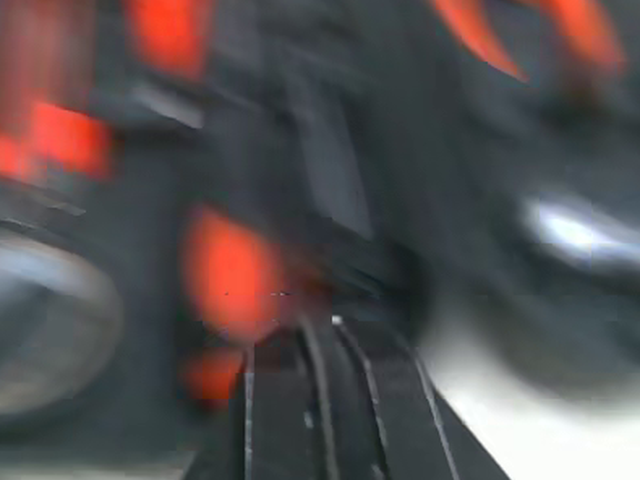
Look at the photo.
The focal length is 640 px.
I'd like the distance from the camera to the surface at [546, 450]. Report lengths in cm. The surface at [546, 450] sits about 14.7 centimetres away.
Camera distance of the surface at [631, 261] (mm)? Close to 157 millimetres.
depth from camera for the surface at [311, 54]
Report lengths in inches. About 8.1 inches.
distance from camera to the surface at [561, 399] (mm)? Estimated at 153 millimetres.
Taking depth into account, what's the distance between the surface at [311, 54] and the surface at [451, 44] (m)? Straight line: 0.044 metres.
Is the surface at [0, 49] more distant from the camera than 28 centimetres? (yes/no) No.
